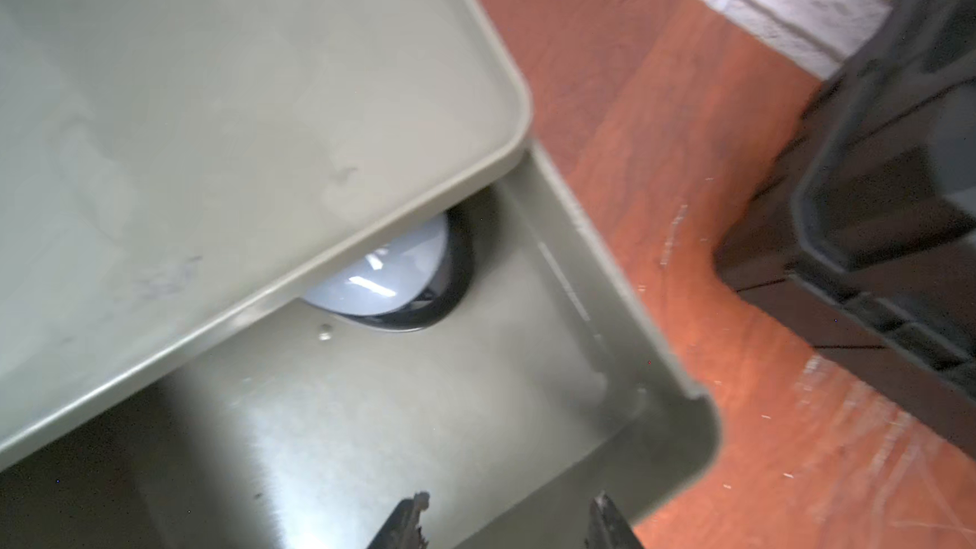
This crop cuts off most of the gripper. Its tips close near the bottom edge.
[INFO] gripper-frame in-plane TCP move to the black toolbox @ (918, 210) (centimeters; use signs: + is right and up): 15.8, 5.4
[INFO] the black toolbox @ (918, 210) distance along gripper axis (centimeters): 8.4
